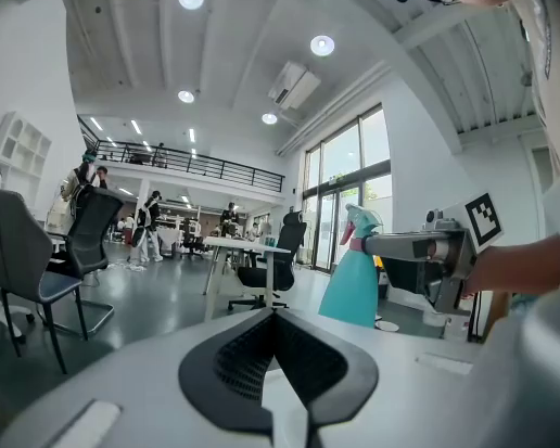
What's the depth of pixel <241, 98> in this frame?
about 476.4 centimetres
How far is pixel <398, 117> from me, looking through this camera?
about 248.3 centimetres
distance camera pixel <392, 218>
about 257.7 centimetres
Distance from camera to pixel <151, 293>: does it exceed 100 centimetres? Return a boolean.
true
